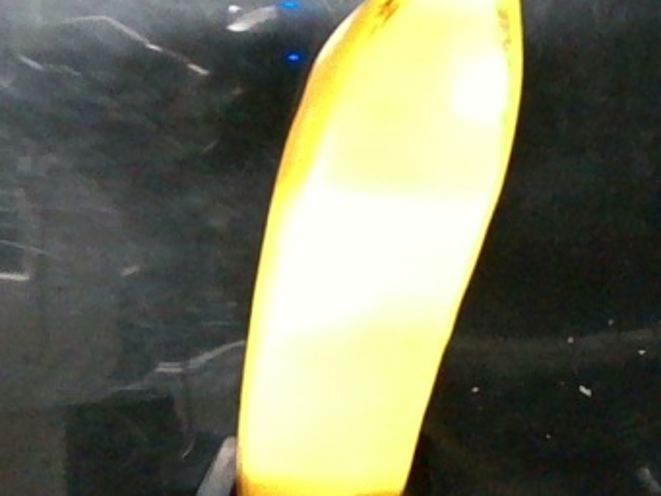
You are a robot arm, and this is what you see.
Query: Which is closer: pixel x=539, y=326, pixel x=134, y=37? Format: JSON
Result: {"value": "pixel x=134, y=37"}
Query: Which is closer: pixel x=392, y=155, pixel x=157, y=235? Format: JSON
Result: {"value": "pixel x=392, y=155"}
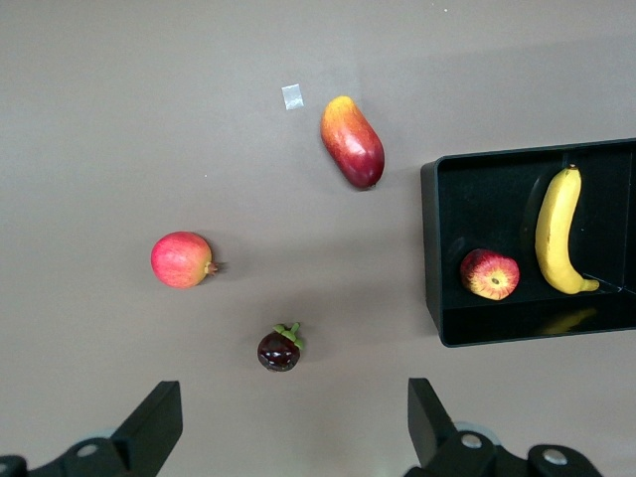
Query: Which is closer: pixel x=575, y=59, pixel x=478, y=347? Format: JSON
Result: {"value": "pixel x=575, y=59"}
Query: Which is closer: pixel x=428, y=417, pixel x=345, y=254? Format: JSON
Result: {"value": "pixel x=428, y=417"}
